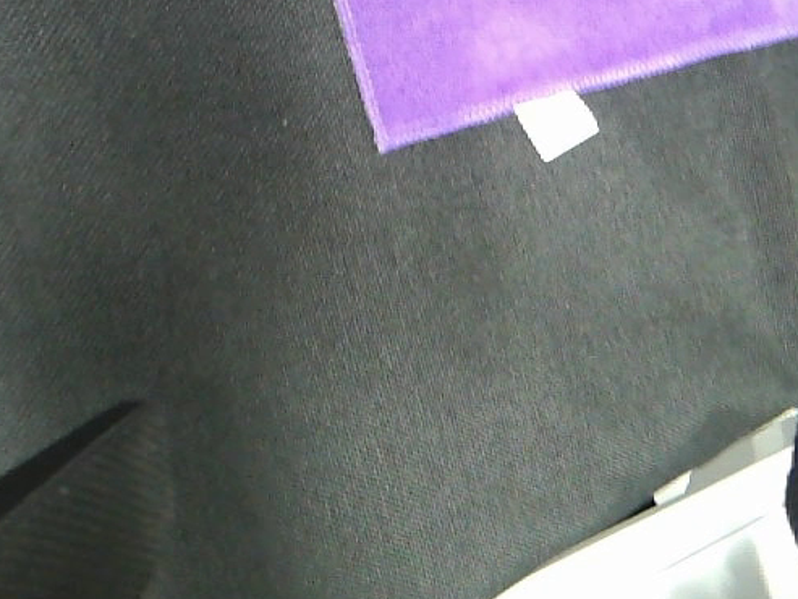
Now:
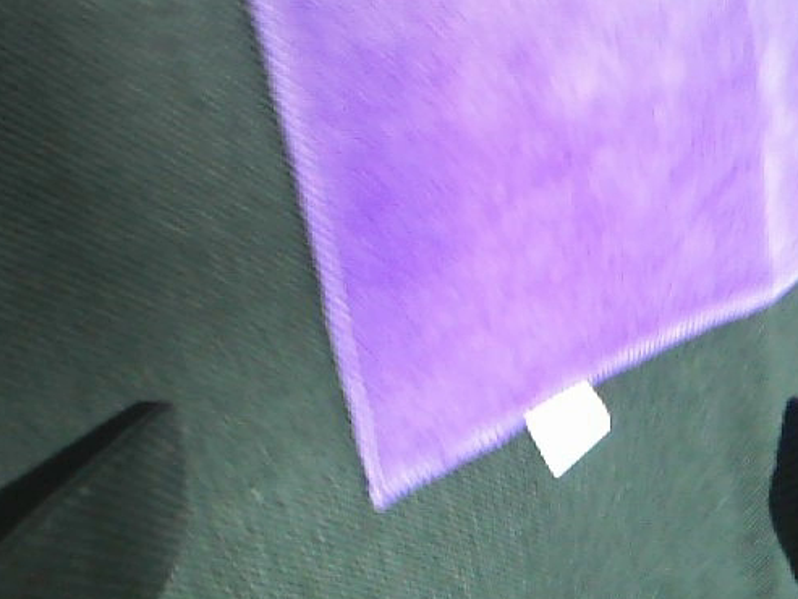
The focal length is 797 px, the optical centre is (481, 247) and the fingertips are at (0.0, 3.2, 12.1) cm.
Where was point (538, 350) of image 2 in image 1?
[523, 52]
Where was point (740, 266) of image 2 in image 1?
[737, 3]
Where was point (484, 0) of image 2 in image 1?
out of view
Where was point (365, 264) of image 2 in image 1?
out of view
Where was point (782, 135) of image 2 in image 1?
out of view
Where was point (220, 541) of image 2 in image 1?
[258, 150]
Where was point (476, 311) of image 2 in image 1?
[461, 10]
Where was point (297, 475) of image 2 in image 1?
[316, 112]
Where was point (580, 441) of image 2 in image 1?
[569, 137]
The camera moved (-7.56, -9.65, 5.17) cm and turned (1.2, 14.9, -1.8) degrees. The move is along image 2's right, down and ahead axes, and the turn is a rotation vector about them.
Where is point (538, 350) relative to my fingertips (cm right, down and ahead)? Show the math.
Match in image 1: (523, 52)
Lens distortion: small
Corrected for the turn = (523, 52) rotated by (-1.2, -14.9, 1.8) degrees = (320, 64)
Shift in y = 64 − 350 = -286 px
Pixels from centre = 64 − 247 = -183 px
Depth = (focal length × move down − pixels from centre × move ahead) / shift = (797 × (-9.65) − (-183) × 5.17) / (-286) = (-7691.05 − (-946.11)) / (-286) = -6744.94 / (-286) = 23.6 cm
Right of the camera = (x − centre x) × depth / focal length = (538 − 481) × 23.6 / 797 = 1.7 cm
Down from the camera = (y − centre y) × depth / focal length = (350 − 247) × 23.6 / 797 = 3.0 cm
Offset = (right, down, depth) − fingertips = (1.7, 3.0, 23.6) − (0.0, 3.2, 12.1) = (1.7, -0.2, 11.5) cm
Between the fingers? no
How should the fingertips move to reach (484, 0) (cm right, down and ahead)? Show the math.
Match in image 1: out of view, so can't triangulate
Estimated depth ≈ 20.9 cm
Right of the camera = (x − centre x) × depth / focal length = (484 − 481) × 20.9 / 797 = 0.1 cm
Down from the camera = (y − centre y) × depth / focal length = (0 − 247) × 20.9 / 797 = -6.5 cm
Offset = (right, down, depth) − fingertips = (0.1, -6.5, 20.9) − (0.0, 3.2, 12.1) = (0.1, -9.7, 8.8) cm
Between the fingers? no
